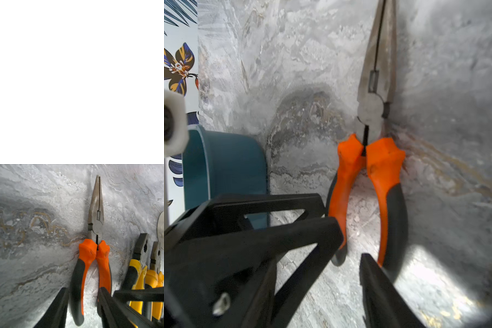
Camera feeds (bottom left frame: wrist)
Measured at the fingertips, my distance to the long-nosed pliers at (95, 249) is 0.045 m.
